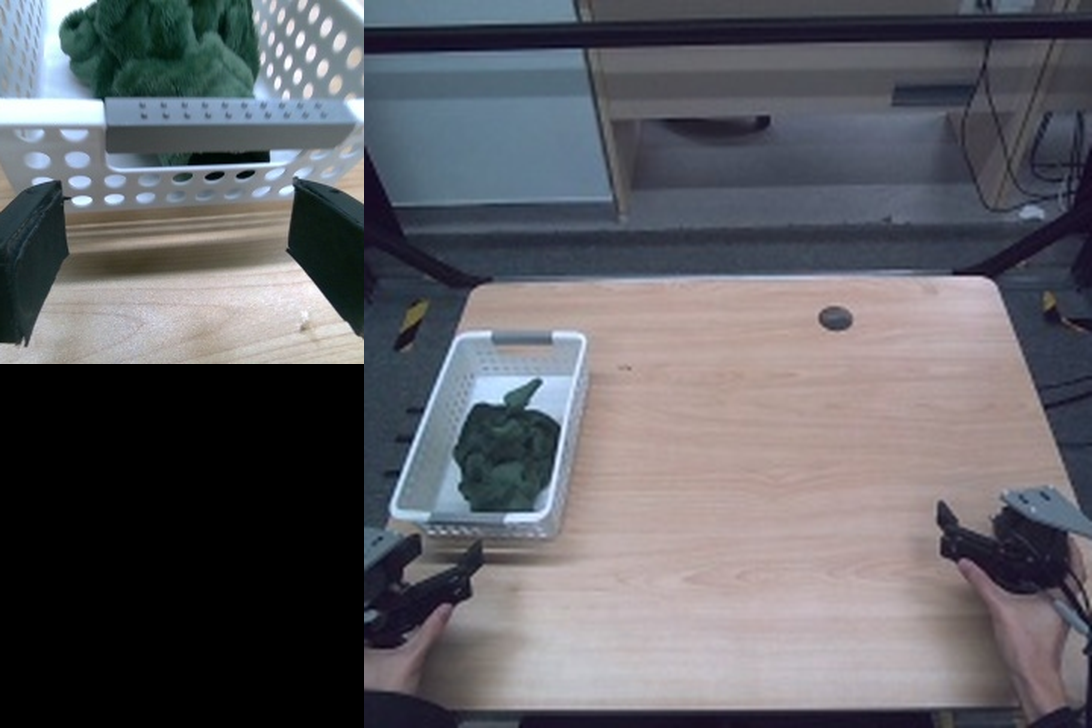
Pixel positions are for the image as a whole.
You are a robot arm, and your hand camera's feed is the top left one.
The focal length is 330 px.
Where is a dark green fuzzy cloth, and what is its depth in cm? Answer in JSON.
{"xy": [164, 46], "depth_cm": 13.9}
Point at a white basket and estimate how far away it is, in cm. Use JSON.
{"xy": [52, 144], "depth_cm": 10.9}
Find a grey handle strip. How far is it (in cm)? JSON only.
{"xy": [228, 125], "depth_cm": 9.9}
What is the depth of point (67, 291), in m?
0.14
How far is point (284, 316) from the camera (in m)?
0.14
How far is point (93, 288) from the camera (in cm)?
14.2
